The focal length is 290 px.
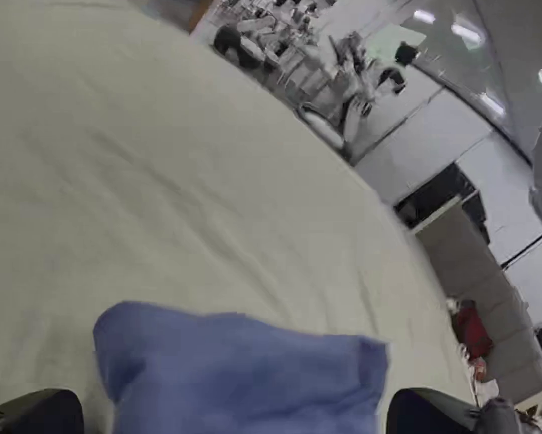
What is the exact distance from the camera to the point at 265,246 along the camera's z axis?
1.109 feet

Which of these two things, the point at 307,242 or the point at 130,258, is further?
the point at 307,242

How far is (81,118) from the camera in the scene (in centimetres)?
23.4

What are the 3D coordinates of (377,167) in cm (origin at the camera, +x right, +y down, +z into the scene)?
(133.0, -63.5, 340.9)

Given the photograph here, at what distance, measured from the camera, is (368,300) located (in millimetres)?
504

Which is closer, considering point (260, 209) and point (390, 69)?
point (260, 209)

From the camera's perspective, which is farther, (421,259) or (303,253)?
(421,259)

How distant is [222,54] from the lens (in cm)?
315.3

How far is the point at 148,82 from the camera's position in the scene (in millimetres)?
379

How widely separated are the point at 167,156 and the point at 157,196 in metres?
0.070

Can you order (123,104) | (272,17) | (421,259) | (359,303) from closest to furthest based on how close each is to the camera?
(123,104)
(359,303)
(421,259)
(272,17)

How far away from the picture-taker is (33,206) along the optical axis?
0.494 feet

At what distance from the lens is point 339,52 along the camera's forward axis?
7.947 feet

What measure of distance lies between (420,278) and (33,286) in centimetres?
134.3

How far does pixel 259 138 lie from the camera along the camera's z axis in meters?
0.566

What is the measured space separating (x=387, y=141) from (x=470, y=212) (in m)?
2.112

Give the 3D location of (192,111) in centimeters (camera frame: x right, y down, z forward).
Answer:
(-11.8, -16.8, 41.9)

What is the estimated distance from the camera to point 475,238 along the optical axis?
1297mm

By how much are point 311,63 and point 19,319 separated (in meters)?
4.328

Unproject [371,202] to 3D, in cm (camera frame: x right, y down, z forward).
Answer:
(43.6, -6.9, 120.3)

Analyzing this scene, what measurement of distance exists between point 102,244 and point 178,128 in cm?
22.6

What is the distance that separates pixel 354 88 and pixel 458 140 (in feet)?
4.287

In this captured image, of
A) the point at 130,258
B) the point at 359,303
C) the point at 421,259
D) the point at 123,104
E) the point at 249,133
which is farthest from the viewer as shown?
the point at 421,259
